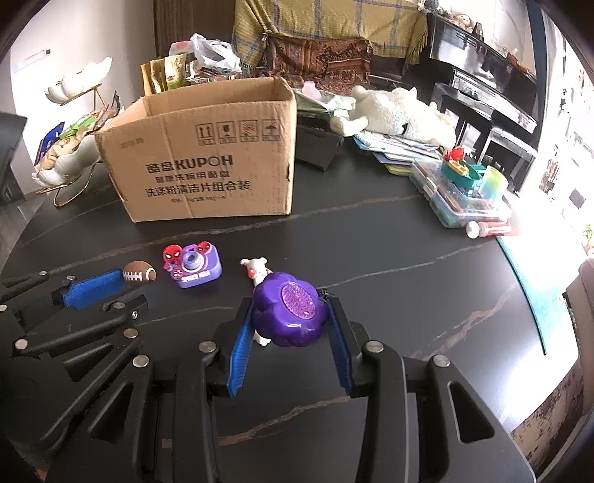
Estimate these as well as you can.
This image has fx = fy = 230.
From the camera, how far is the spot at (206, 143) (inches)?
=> 8.0in
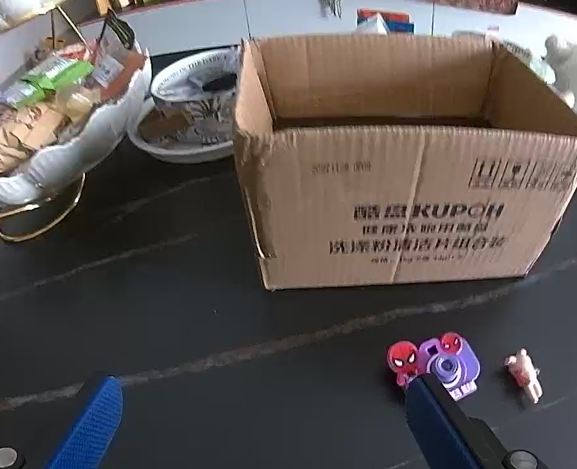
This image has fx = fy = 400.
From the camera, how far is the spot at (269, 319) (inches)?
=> 11.9in
